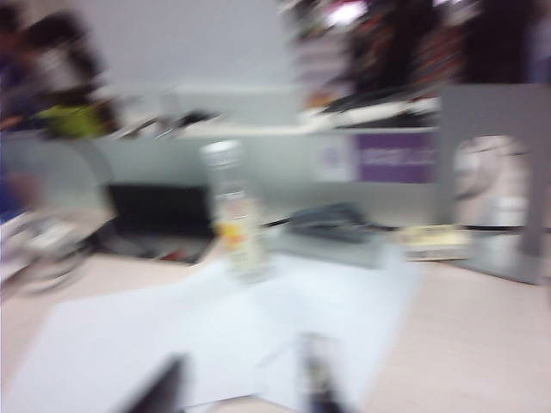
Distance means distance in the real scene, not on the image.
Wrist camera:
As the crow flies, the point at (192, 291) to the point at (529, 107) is 20 inches.
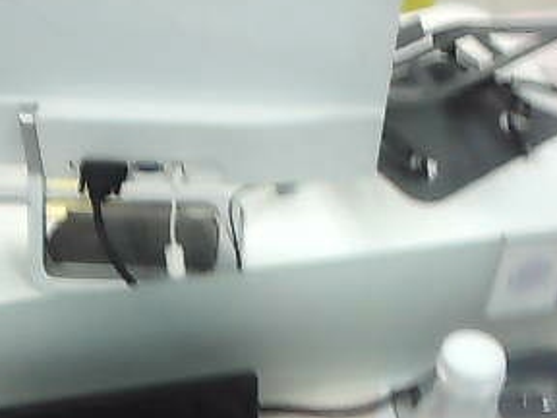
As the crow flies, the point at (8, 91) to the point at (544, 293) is 19 inches.
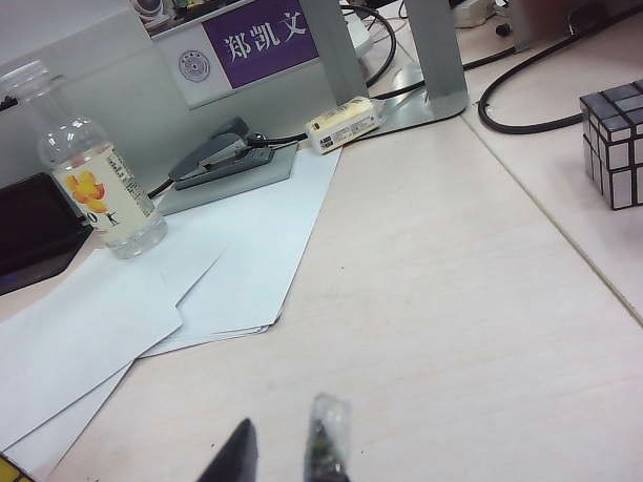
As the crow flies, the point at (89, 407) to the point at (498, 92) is 20 inches.
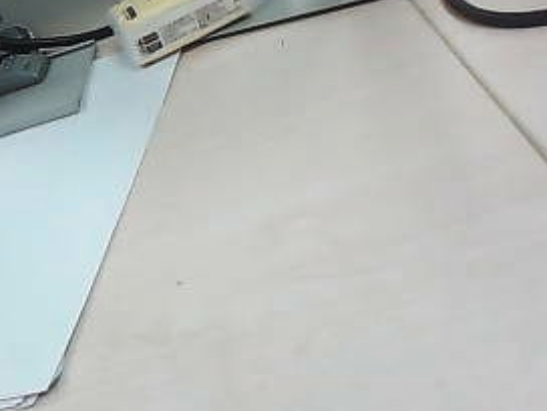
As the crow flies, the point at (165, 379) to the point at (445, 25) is 10 inches.
